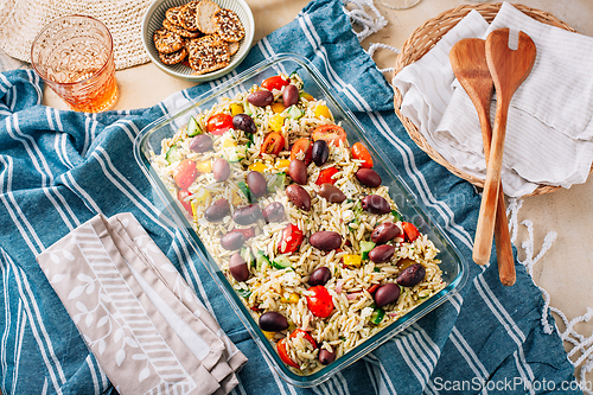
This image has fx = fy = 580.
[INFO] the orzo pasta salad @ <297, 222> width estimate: 7 inches
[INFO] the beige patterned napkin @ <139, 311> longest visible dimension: 8 inches
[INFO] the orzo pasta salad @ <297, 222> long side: 11 inches
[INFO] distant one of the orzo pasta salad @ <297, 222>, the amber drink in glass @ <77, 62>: the amber drink in glass
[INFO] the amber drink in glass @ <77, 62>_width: 4 inches
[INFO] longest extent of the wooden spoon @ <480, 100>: 11 inches
